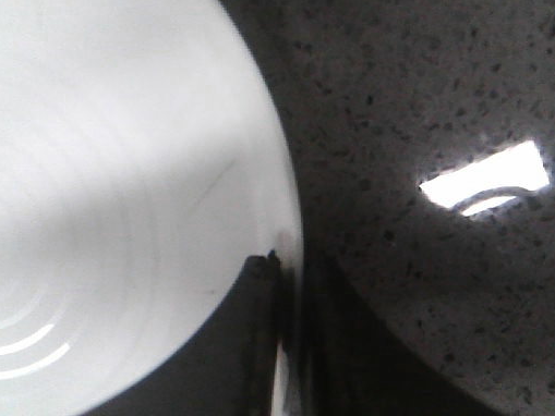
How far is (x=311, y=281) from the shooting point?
10.9cm

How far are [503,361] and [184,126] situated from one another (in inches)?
3.63

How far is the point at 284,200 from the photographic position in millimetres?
130

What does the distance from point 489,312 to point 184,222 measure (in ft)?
0.245

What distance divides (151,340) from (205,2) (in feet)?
0.276

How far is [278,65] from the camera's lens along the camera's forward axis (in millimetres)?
121

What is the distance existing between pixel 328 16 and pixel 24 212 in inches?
3.53

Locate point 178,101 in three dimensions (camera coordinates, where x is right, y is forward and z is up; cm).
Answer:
(-2.4, 12.7, 2.5)

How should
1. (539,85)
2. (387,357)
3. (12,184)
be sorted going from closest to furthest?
(387,357), (539,85), (12,184)

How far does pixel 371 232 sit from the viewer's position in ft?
0.407

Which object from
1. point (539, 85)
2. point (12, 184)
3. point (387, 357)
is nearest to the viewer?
point (387, 357)

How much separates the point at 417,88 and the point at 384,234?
0.112 ft

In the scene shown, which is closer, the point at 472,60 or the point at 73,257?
the point at 472,60

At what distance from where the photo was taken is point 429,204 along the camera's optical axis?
121 millimetres

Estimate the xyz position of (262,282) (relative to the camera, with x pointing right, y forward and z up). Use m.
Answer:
(-0.003, 0.107, -0.015)

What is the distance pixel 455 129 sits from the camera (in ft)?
0.384

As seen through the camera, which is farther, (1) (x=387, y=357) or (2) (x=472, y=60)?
(2) (x=472, y=60)

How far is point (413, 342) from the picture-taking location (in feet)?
0.418

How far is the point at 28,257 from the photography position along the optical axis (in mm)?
141

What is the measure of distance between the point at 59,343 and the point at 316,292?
77 millimetres

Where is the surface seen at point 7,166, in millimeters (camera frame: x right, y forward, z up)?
(-68, 137, 11)

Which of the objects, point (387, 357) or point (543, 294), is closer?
point (387, 357)

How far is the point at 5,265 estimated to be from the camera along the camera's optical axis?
0.142 metres
